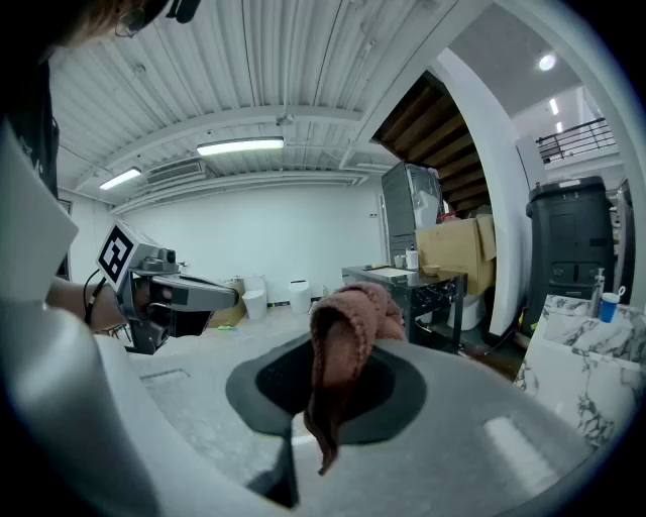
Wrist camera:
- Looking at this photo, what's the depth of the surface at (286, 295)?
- Maybe 3.05 metres.
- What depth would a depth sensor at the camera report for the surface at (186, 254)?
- Depth: 2.63 metres.
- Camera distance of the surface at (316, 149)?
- 2.53 metres from the camera.
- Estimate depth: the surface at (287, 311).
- That's 2.74 metres.
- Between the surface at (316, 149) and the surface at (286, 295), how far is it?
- About 2.92 metres.
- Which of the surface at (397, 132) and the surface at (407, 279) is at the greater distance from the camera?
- The surface at (397, 132) is more distant.
